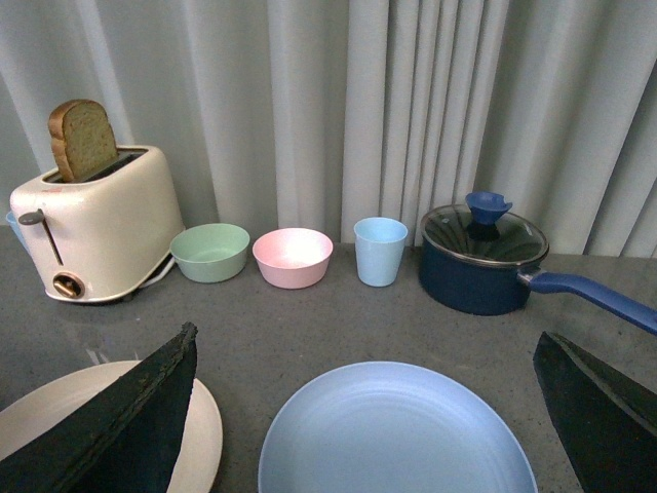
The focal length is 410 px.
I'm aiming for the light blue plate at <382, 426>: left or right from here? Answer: right
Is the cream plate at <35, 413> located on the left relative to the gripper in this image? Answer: yep
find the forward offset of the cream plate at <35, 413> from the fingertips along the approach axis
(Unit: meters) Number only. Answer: 0.18
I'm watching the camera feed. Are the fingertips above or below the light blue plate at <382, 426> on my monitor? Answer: above
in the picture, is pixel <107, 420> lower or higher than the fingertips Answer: lower
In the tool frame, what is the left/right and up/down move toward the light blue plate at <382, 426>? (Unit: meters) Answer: right 0.04 and down 0.27
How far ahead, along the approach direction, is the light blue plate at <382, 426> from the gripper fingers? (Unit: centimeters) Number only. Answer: 18
